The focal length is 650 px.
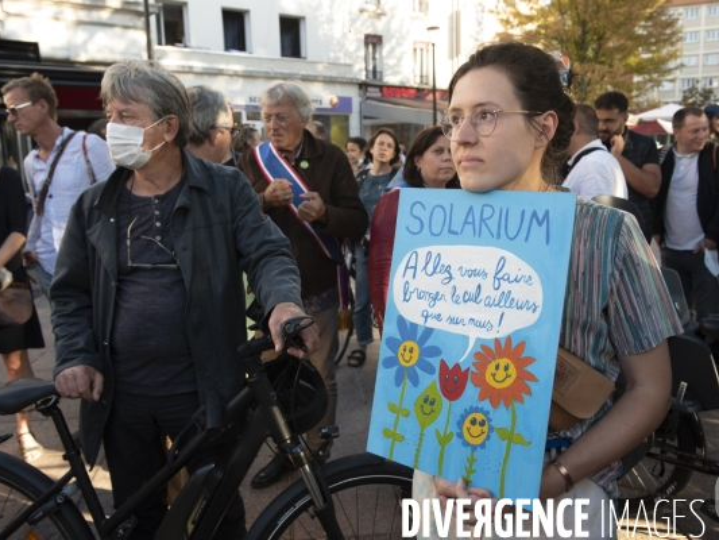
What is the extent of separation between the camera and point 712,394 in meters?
2.89

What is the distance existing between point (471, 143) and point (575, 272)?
13.5 inches

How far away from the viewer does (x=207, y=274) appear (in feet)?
7.61

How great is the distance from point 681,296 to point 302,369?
2.08m

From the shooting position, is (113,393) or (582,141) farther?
(582,141)

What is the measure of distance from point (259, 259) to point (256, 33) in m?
22.0

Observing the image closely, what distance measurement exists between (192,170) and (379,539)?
155cm

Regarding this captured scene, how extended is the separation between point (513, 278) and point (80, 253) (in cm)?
174

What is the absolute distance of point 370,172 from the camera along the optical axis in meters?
7.92

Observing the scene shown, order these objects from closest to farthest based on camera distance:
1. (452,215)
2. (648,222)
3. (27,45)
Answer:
(452,215) → (648,222) → (27,45)

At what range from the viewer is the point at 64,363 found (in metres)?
2.25

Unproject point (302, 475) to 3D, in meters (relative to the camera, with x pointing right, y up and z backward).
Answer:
(-0.19, -0.68, -2.14)

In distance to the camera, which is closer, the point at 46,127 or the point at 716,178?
the point at 46,127

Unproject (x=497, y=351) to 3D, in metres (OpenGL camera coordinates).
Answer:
(0.28, -0.16, -1.32)

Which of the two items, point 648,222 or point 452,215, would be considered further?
point 648,222

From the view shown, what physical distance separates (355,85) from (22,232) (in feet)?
74.0

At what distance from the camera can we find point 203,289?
2305 millimetres

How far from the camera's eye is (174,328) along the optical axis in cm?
232

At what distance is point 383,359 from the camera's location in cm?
144

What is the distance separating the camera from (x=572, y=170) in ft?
12.9

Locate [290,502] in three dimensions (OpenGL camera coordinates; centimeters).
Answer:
(-23, -78, -217)

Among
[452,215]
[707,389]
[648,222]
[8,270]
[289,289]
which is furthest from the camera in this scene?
[648,222]

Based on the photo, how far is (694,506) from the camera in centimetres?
318
